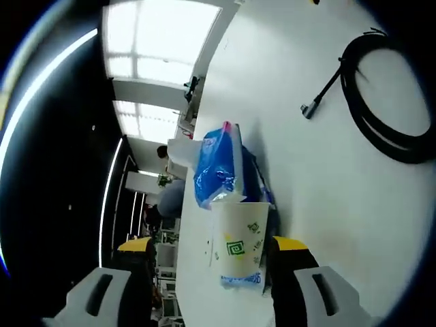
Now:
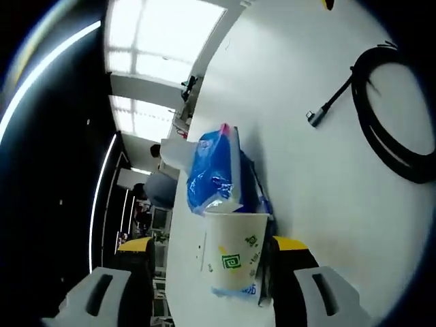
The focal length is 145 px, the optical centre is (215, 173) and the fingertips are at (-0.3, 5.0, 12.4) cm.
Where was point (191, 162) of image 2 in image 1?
[196, 159]
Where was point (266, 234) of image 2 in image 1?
[268, 223]
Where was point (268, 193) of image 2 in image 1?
[270, 184]
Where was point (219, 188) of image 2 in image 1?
[223, 181]
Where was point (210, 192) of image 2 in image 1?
[216, 186]
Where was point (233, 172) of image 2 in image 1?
[236, 166]
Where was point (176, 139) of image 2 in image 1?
[182, 139]
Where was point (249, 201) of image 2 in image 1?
[252, 193]
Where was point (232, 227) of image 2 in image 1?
[235, 215]
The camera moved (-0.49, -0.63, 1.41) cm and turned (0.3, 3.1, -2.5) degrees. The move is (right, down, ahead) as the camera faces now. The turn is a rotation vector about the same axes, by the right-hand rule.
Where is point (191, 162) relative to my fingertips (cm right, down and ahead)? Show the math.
Same point in image 1: (196, 159)
Lens distortion: small
With the camera's turn undone = (196, 159) rotated by (-0.3, -3.1, 2.5) degrees = (189, 159)
Shift in y = 159 − 162 = -3 px, too small to triangulate
Depth by eye ≈ 22.6 cm
Right of the camera ≈ -3.9 cm
Down from the camera ≈ -1.7 cm
From the fingertips = (right, down, depth) − fingertips = (-3.9, -1.7, 22.6) − (-0.3, 5.0, 12.4) = (-3.6, -6.7, 10.2) cm
Between the fingers? no
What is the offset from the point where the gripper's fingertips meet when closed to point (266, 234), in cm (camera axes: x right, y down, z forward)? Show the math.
Same point in image 1: (268, 223)
Lens distortion: too large to triangulate
Depth by eye ≈ 14.5 cm
Right of the camera ≈ 5.7 cm
Down from the camera ≈ 6.9 cm
From the fingertips = (right, down, depth) − fingertips = (5.7, 6.9, 14.5) − (-0.3, 5.0, 12.4) = (6.0, 1.9, 2.1) cm
Between the fingers? no
